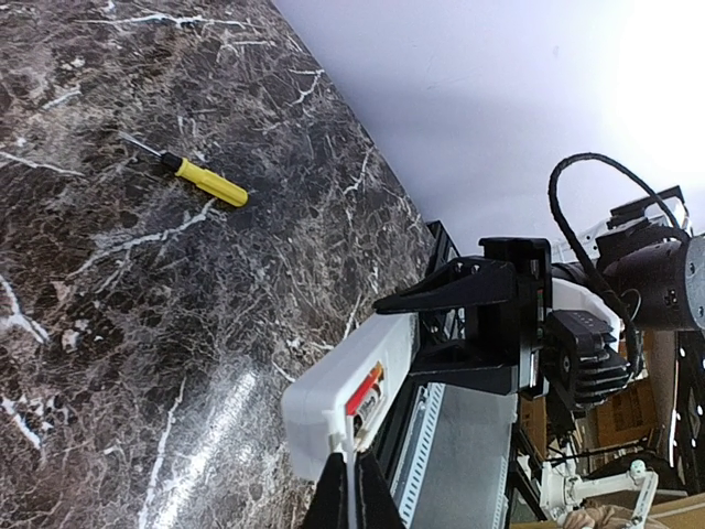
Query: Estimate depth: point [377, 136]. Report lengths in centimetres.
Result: 74.0 centimetres.
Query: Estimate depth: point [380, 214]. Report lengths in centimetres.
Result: 62.1 centimetres.
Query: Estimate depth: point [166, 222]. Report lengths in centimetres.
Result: 30.9 centimetres.
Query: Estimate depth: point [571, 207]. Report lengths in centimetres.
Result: 71.7 centimetres.
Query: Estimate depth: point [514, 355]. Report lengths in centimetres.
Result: 20.3 centimetres.
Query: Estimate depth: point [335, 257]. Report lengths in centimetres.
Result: 48.8 centimetres.
